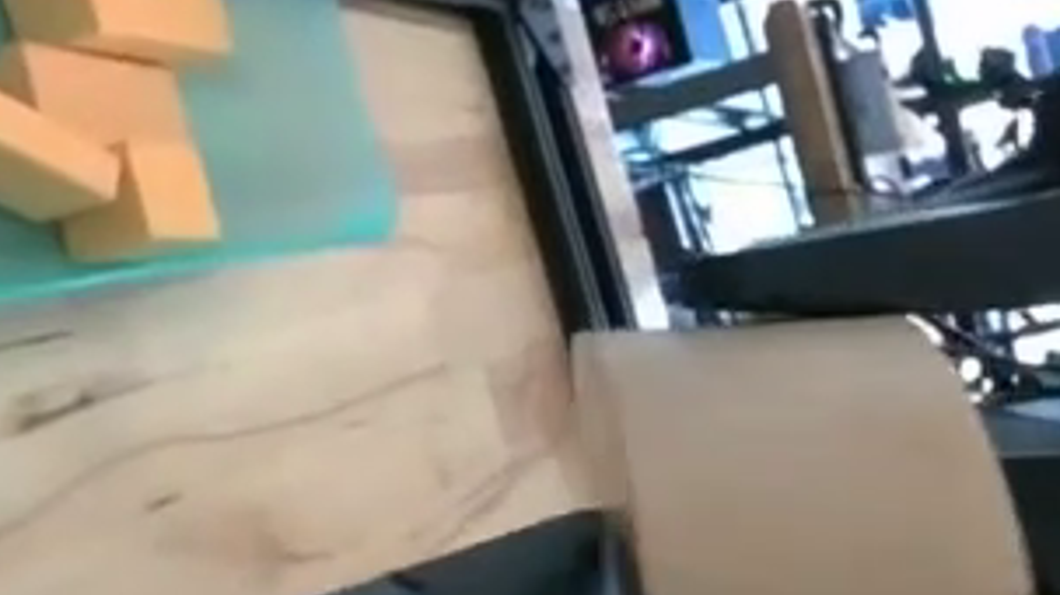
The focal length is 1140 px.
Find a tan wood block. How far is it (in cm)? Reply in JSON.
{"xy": [110, 96], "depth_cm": 33.5}
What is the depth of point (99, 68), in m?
0.332
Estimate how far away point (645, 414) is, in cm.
9.4
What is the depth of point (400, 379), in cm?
48.4
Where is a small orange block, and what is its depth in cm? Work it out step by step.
Location: (159, 218)
Opposite edges: (122, 145), (147, 254)
Apparent size = sqrt((147 - 122)**2 + (254 - 145)**2) = 112 px
Physical size ~ 3.2 cm
Distance from the camera = focal length * physical size / apparent size = 1140 * 3.2 / 112 = 32.6 cm
